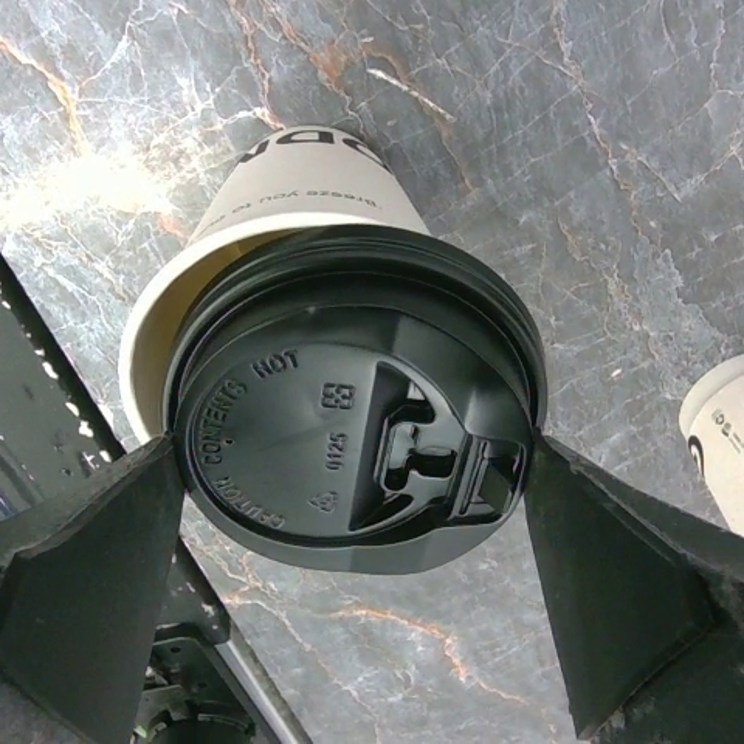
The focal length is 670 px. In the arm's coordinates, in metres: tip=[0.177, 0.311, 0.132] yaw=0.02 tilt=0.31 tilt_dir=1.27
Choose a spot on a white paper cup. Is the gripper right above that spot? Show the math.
White paper cup: at (310, 179)
Where the gripper would land: (352, 449)
Gap right in the image ≈ -0.005 m
Gap up in the image ≈ 0.046 m
Image right, in the arm's axes = (cos(yaw), sin(yaw)) = (cos(0.02), sin(0.02)) = (1.000, 0.020)
Image up, in the arm's axes = (-sin(yaw), cos(yaw)) = (-0.020, 1.000)
Move = gap right · image right + gap up · image up = -0.005 · (1.000, 0.020) + 0.046 · (-0.020, 1.000) = (-0.006, 0.046) m
New position = tip + move = (0.177, 0.311) + (-0.006, 0.046) = (0.171, 0.357) m
Distance to move = √((-0.006)² + 0.046²) = 0.046 m
Lined up (within 0.02 m)? 0.046 ≥ 0.02, so no
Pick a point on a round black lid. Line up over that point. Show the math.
Round black lid: at (355, 380)
Where the gripper would land: (352, 449)
Gap right in the image ≈ 0.000 m
Gap up in the image ≈ 0.024 m
Image right, in the arm's axes = (cos(yaw), sin(yaw)) = (cos(0.02), sin(0.02)) = (1.000, 0.020)
Image up, in the arm's axes = (-sin(yaw), cos(yaw)) = (-0.020, 1.000)
Move = gap right · image right + gap up · image up = 0.000 · (1.000, 0.020) + 0.024 · (-0.020, 1.000) = (0.000, 0.024) m
New position = tip + move = (0.177, 0.311) + (0.000, 0.024) = (0.177, 0.335) m
Distance to move = √(0.000² + 0.024²) = 0.024 m
Already lined up (within 0.02 m)? 0.024 ≥ 0.02, so no
